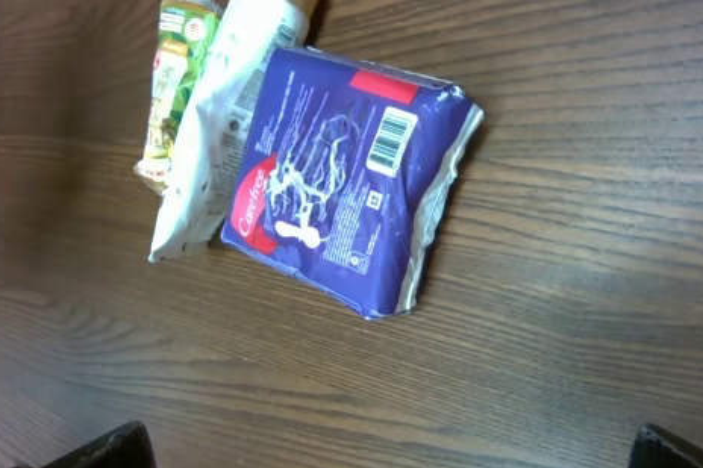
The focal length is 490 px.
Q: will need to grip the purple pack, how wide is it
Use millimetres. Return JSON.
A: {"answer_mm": 126}
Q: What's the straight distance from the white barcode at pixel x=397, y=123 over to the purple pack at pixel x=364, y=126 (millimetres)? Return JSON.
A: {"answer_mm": 18}
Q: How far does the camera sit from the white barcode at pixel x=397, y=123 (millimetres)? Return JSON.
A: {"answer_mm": 248}
